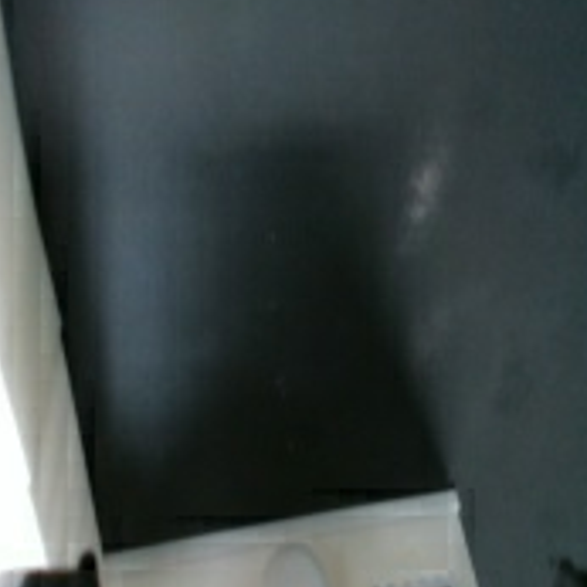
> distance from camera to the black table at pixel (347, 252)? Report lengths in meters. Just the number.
0.138
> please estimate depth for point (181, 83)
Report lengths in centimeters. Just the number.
11.7
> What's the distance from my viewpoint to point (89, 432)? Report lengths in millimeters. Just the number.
148
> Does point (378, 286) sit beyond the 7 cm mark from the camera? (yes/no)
Yes
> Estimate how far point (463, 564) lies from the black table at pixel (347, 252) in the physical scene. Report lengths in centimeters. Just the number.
7.1
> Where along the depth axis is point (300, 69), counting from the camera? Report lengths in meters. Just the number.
0.120
